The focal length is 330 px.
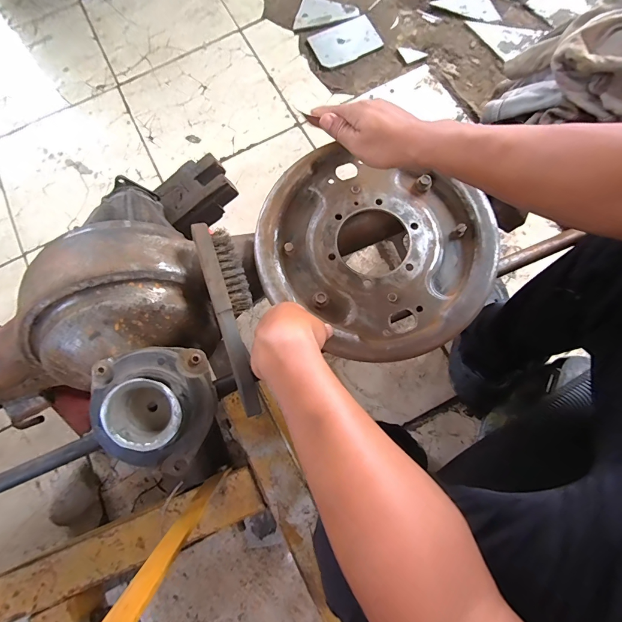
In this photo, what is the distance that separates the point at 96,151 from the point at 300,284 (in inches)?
32.59

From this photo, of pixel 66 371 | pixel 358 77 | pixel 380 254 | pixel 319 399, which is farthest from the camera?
pixel 358 77

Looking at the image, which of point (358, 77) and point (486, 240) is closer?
point (486, 240)

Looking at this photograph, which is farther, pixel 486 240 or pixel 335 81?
pixel 335 81

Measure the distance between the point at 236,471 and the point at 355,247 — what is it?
414 mm

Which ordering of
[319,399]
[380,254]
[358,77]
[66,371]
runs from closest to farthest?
[319,399]
[66,371]
[380,254]
[358,77]

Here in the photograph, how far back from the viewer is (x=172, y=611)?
2.044 feet

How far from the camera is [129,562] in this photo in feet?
1.704

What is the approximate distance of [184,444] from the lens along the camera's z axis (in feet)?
1.203

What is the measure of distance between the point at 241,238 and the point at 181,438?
26.2 cm

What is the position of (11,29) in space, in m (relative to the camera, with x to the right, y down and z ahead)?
(-0.884, -0.830, 0.983)

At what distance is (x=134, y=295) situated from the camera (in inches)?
14.99

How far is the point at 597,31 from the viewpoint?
1.183 feet

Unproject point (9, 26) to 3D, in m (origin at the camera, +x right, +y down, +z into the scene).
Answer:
(-0.893, -0.841, 0.987)

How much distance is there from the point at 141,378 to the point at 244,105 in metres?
0.850

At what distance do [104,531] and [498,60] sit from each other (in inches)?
53.63

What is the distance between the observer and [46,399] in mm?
479

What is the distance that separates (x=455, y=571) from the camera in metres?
0.196

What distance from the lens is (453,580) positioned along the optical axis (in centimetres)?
19.2

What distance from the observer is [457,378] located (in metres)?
0.673

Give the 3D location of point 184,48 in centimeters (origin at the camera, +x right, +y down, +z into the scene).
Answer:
(-36.2, -75.3, 95.8)

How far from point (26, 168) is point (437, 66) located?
1.134 m
